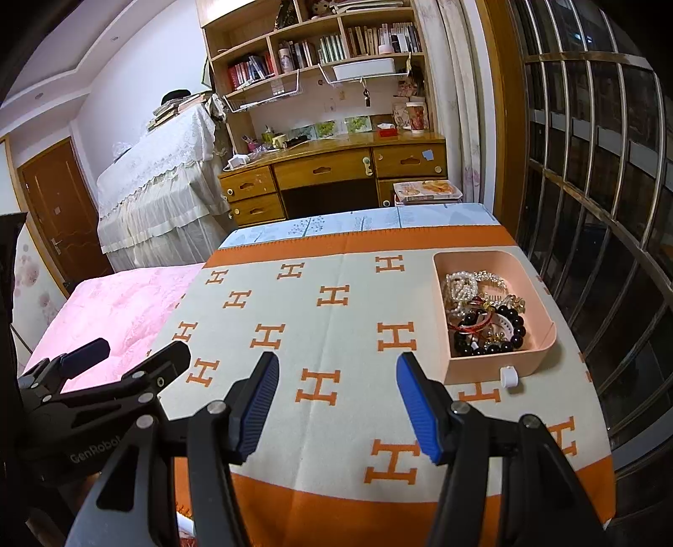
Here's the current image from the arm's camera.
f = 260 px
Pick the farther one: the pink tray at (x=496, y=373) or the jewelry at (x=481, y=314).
the jewelry
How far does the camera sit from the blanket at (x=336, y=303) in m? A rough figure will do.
0.37 m
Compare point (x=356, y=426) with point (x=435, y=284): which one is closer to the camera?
point (x=356, y=426)
